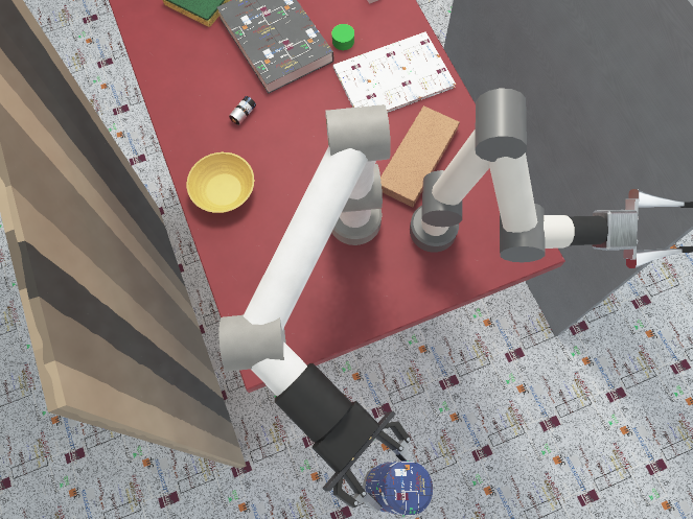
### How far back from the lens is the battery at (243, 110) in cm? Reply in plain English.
The distance between the lens and the battery at (243, 110) is 117.1 cm.

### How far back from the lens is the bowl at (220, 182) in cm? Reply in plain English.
The distance between the lens and the bowl at (220, 182) is 114.2 cm.

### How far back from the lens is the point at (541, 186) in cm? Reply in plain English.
The distance between the lens and the point at (541, 186) is 172.2 cm.

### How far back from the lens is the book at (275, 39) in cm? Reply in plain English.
The distance between the lens and the book at (275, 39) is 122.0 cm.

